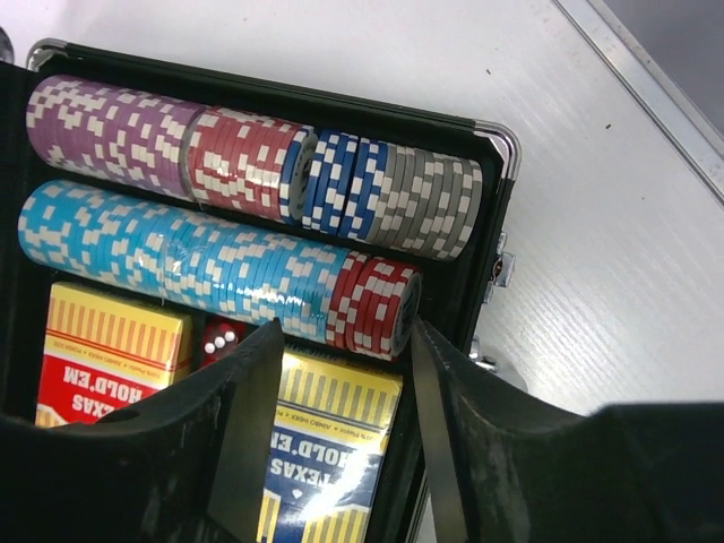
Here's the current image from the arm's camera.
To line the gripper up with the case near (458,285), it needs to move four centimetres right.
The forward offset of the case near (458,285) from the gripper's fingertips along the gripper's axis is two centimetres.
